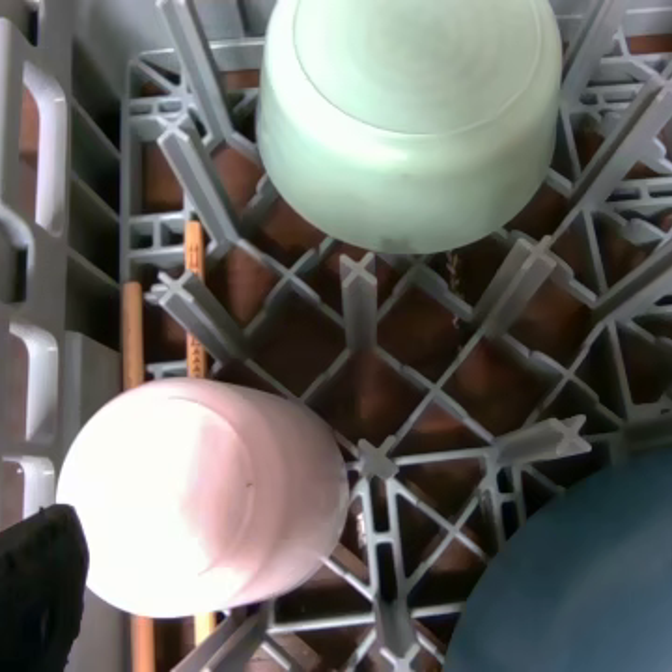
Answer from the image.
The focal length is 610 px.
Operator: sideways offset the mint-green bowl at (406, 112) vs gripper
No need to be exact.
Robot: That's 10 mm to the right.
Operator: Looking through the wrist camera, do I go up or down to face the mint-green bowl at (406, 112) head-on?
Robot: The gripper should go up.
